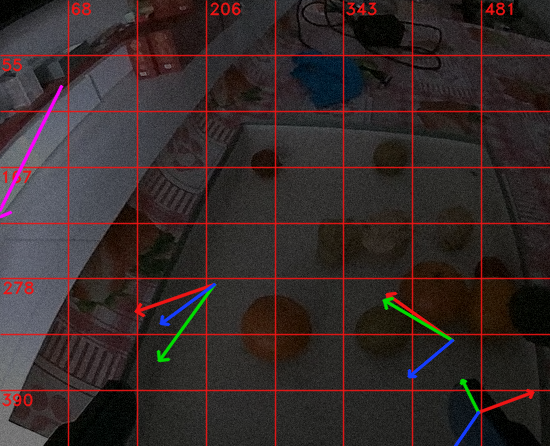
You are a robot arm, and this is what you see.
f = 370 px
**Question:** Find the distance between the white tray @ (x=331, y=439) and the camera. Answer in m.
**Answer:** 0.16 m

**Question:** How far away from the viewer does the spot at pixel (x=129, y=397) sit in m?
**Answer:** 0.09 m

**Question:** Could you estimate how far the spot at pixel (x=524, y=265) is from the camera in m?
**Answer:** 0.18 m

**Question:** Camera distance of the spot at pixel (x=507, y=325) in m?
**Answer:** 0.16 m

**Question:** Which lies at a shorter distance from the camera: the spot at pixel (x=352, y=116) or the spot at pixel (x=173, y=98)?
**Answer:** the spot at pixel (x=352, y=116)

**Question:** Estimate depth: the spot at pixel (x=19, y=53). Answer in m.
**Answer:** 1.40 m

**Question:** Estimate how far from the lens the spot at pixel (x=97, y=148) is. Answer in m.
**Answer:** 1.51 m

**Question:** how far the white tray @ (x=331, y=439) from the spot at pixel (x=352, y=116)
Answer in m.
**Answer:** 0.31 m

